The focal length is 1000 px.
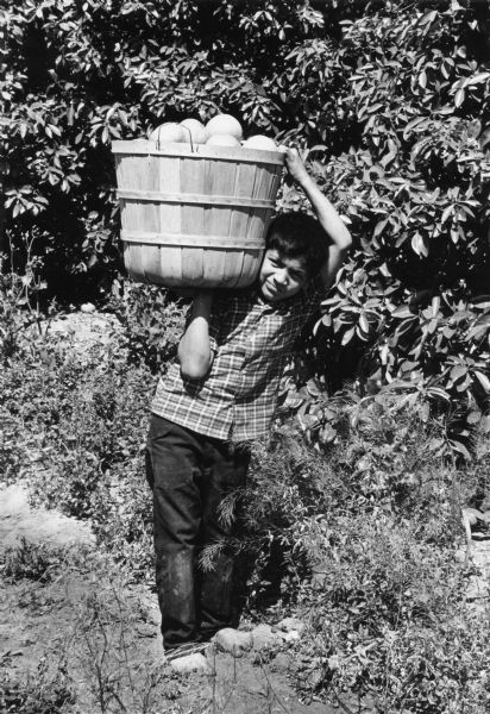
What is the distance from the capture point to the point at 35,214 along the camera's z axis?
5.65 m

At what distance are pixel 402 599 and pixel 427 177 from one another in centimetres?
188

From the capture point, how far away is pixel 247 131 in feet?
17.1

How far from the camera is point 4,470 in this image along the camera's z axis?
14.2 feet

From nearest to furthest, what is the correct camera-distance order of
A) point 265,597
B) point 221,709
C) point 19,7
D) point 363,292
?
point 221,709 < point 265,597 < point 363,292 < point 19,7

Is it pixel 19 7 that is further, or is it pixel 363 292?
pixel 19 7

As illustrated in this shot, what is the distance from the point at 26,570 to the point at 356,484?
119 cm

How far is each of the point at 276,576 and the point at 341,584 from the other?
1.92 feet

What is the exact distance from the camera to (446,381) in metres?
3.87

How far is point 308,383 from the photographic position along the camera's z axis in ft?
14.0

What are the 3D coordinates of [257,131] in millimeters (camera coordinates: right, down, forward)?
(65, -1166, 5184)

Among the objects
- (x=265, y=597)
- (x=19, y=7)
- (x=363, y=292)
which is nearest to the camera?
(x=265, y=597)

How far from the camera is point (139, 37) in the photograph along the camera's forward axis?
548cm

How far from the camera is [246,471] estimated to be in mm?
3025

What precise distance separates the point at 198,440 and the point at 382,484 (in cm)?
61

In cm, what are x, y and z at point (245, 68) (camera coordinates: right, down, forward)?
(0, -154, 536)

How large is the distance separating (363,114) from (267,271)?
1.58 metres

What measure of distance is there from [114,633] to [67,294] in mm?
3659

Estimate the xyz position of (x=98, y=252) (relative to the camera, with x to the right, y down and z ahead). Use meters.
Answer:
(-0.88, -0.62, 6.01)

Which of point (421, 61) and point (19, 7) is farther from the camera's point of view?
point (19, 7)

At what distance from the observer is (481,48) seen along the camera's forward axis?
3.89 m

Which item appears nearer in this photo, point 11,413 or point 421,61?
point 421,61

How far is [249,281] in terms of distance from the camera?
2748 millimetres
